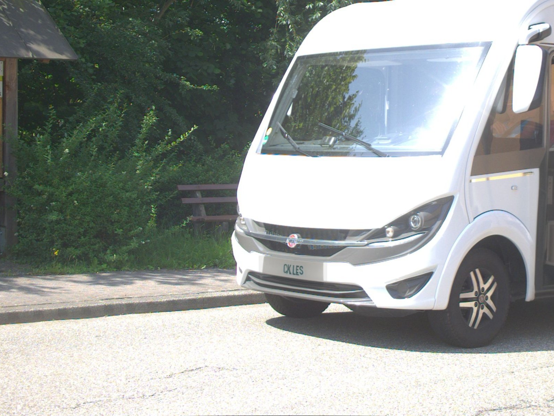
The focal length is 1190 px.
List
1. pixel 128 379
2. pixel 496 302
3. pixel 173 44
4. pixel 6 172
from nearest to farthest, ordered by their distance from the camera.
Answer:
pixel 128 379 → pixel 496 302 → pixel 6 172 → pixel 173 44

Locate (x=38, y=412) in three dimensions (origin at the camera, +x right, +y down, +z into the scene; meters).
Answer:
(-1.24, 1.06, 6.17)

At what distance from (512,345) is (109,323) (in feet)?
10.3

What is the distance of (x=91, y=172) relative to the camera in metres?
11.8

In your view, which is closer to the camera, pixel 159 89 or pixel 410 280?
pixel 410 280

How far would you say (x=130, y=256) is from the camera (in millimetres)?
11798

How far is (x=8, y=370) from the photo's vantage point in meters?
7.27

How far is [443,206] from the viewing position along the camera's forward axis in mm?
8479

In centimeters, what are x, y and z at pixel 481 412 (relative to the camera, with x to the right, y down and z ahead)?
(114, 113, 660)

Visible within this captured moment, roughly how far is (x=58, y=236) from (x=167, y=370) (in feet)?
14.8

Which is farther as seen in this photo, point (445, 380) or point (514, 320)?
point (514, 320)

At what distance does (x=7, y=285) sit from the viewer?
1040 cm

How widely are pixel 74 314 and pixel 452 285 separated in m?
3.07

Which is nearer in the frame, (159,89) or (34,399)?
(34,399)

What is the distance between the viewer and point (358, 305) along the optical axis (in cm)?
1015

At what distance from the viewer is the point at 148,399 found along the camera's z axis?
6570mm

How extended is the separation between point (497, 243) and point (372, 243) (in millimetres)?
921

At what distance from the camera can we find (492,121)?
1067 cm

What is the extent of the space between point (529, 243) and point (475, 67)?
1.50 metres

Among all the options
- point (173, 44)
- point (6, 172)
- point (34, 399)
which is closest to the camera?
point (34, 399)

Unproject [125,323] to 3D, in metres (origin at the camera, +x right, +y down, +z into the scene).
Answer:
(-1.20, 0.91, 9.42)

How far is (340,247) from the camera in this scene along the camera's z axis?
9.16 m

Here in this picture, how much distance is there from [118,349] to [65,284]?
2505mm
